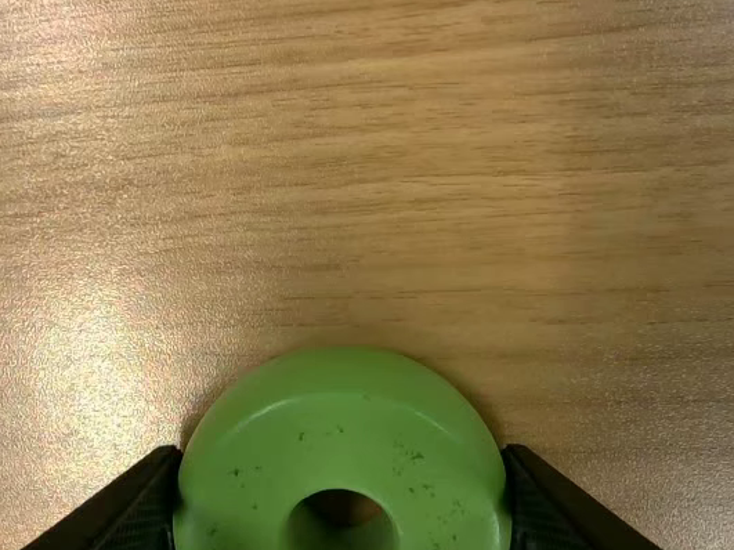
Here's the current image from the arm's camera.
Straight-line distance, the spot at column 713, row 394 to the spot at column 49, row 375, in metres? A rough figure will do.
They're about 0.12 m apart.
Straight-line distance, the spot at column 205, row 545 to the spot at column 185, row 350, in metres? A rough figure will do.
They're about 0.03 m apart.
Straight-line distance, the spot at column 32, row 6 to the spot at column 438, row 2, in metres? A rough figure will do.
They're about 0.07 m apart.
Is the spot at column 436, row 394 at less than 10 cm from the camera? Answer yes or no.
Yes
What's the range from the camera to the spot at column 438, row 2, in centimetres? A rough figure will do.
The camera is 9 cm from the spot at column 438, row 2.
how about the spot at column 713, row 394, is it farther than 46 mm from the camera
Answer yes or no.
Yes
